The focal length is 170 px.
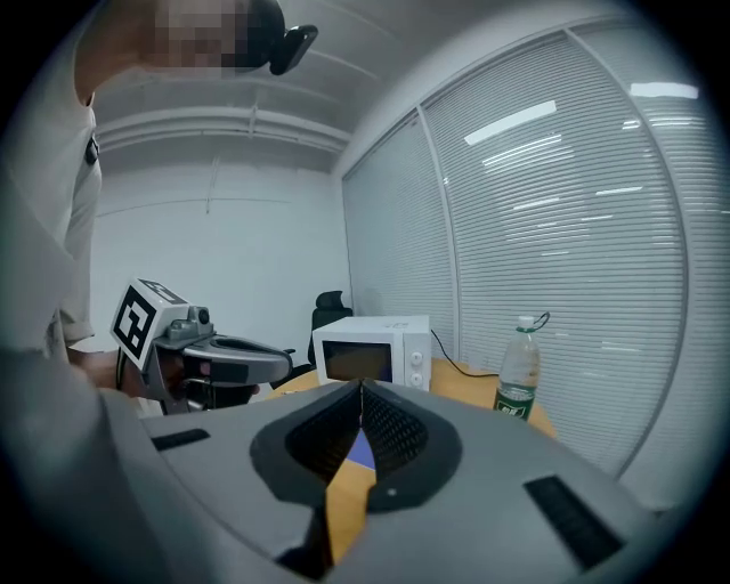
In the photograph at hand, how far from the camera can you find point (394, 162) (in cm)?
109.5

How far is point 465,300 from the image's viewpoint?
81.1cm

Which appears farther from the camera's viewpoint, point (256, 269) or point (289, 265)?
point (289, 265)

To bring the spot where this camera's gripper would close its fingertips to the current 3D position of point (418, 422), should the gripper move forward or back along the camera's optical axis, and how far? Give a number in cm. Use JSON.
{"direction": "back", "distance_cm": 5.0}

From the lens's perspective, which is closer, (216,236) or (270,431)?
(270,431)

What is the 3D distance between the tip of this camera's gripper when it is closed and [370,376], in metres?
0.529

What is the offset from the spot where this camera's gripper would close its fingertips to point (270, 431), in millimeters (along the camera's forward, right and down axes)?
(-62, -24, -7)

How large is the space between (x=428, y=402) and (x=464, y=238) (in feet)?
3.012

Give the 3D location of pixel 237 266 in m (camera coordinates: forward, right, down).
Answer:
(1.342, -1.140, -0.249)

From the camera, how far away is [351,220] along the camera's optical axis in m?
1.610

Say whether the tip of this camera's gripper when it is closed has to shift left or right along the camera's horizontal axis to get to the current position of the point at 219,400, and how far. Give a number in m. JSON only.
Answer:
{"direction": "left", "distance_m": 0.137}

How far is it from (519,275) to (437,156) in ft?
2.602

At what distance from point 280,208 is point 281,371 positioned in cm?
185.7

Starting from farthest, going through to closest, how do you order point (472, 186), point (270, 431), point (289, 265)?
point (289, 265) → point (472, 186) → point (270, 431)

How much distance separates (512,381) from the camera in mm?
261

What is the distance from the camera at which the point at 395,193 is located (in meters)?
1.136

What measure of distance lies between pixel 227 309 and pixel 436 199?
5.937 feet

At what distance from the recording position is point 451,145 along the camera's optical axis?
2.375 ft

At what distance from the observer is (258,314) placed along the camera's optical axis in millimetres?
1425

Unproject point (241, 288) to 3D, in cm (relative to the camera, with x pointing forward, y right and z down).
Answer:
(135.4, -110.2, -5.2)

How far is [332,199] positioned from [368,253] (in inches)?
36.80

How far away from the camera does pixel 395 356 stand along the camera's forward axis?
532mm

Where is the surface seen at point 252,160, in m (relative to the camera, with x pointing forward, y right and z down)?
(1.367, -1.187, -1.425)

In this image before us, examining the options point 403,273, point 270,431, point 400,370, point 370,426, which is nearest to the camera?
point 270,431

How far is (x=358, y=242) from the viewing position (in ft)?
5.091

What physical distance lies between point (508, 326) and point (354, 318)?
730 mm
